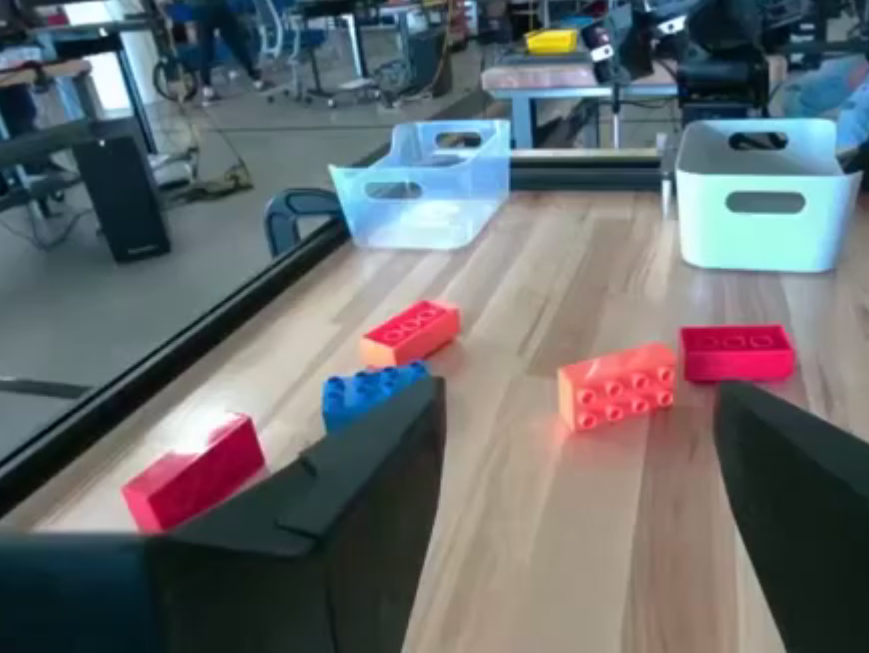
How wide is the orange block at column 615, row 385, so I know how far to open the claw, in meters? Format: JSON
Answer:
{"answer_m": 0.035}
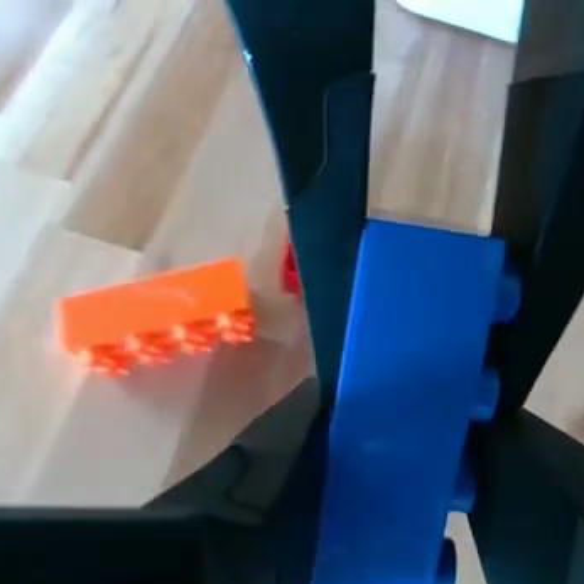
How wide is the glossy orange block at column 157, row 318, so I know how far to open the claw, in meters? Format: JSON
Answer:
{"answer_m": 0.032}
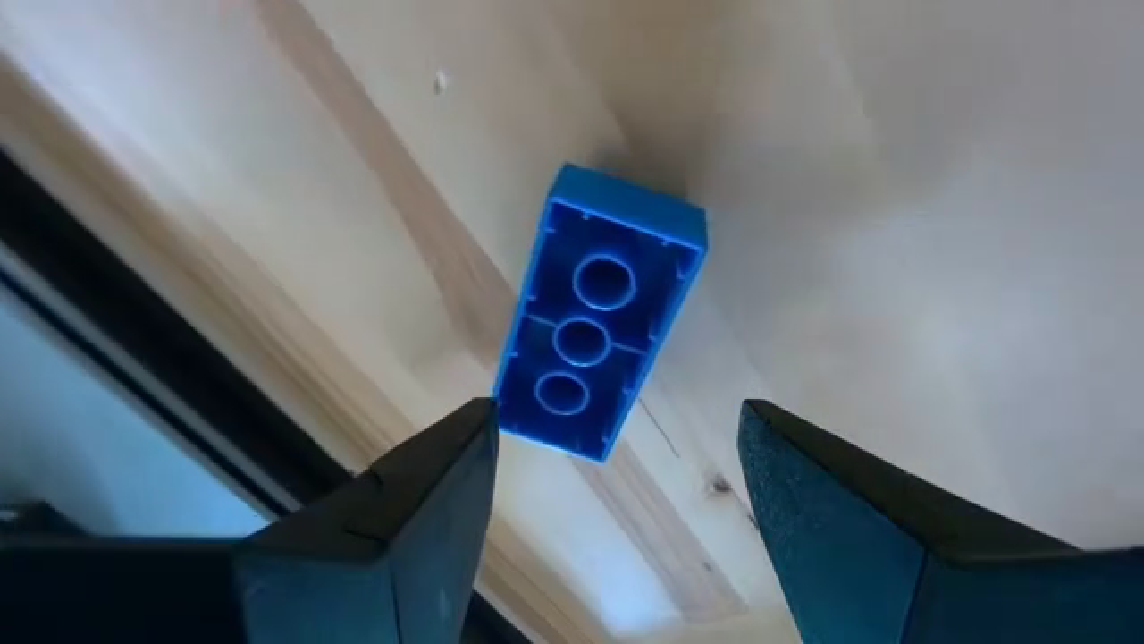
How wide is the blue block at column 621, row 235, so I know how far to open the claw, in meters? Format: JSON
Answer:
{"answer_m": 0.031}
